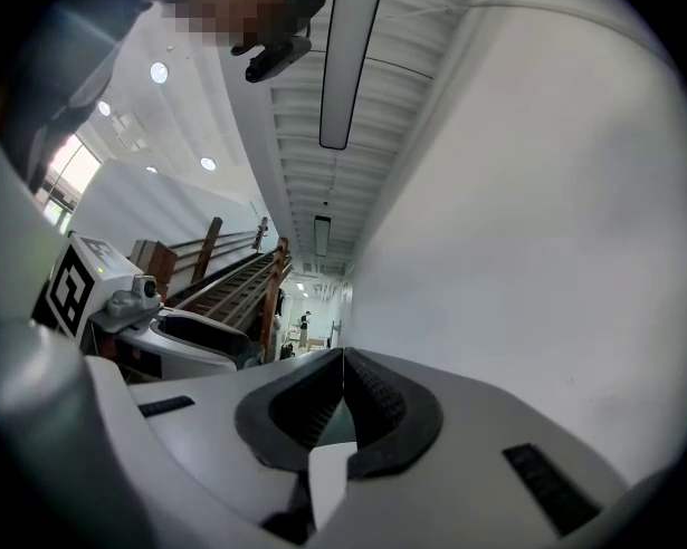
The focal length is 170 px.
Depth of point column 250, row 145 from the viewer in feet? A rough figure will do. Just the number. 4
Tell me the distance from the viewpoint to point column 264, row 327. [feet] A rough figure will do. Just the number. 8
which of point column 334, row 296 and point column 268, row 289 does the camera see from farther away point column 334, row 296
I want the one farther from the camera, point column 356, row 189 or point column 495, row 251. point column 356, row 189
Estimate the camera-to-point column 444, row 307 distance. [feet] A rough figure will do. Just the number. 2
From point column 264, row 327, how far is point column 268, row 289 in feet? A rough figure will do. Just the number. 2
